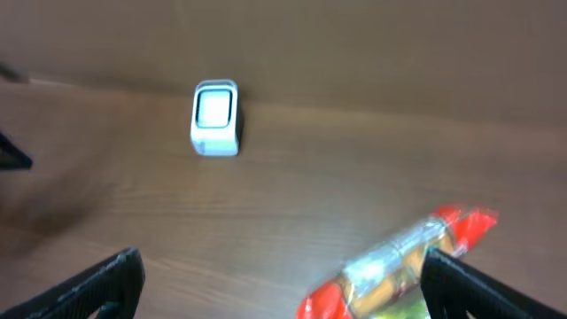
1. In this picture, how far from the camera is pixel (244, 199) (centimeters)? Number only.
53.6
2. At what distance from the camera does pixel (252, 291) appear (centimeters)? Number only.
44.8
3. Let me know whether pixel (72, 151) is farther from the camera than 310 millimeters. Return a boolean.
True
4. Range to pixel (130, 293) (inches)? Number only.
3.4
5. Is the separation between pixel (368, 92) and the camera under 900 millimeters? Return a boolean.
True
